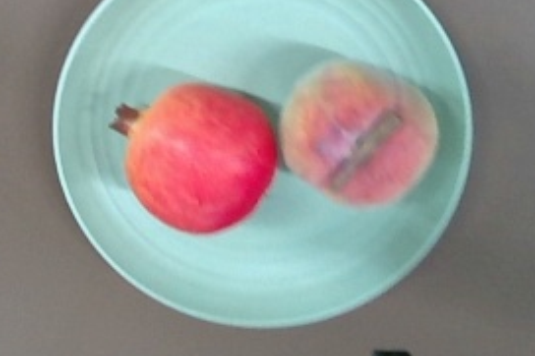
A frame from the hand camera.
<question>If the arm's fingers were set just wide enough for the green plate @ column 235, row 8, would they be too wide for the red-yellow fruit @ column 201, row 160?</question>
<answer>yes</answer>
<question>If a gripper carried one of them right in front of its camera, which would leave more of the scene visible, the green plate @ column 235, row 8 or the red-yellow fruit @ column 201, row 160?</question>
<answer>the red-yellow fruit</answer>
